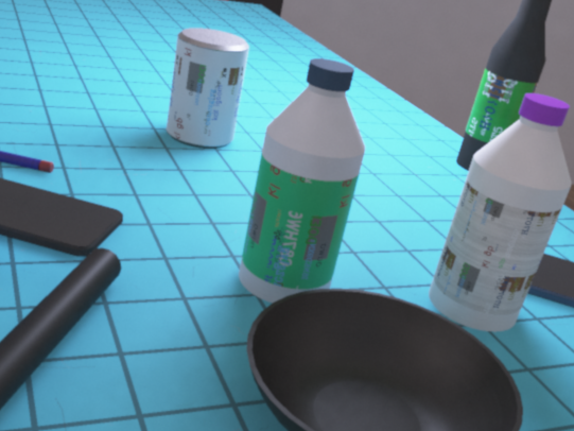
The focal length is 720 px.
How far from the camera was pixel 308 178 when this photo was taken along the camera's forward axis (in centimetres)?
47.0

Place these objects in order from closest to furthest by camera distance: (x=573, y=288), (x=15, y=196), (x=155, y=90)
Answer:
(x=15, y=196), (x=573, y=288), (x=155, y=90)

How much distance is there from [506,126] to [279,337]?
1.623ft

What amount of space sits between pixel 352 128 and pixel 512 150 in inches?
4.42

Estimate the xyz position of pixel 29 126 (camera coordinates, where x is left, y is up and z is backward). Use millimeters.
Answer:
(260, 89, -718)

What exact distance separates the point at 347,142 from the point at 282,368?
0.500 feet

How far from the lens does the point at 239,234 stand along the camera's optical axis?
59.8cm

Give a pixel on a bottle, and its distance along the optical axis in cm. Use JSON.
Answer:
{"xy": [510, 69], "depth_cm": 79.5}

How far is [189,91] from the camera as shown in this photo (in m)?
0.73

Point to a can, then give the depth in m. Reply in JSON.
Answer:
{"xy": [206, 87], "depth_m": 0.723}

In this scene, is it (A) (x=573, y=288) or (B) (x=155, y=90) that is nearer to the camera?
(A) (x=573, y=288)

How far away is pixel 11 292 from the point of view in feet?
1.52

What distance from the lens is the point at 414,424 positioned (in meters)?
0.42

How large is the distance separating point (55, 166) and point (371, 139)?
1.315 feet

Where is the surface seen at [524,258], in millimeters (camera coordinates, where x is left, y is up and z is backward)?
(-168, -30, -511)

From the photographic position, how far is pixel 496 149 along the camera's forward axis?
50.3cm

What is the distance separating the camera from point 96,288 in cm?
45.3

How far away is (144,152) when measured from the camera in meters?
0.72

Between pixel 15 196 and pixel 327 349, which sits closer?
pixel 327 349
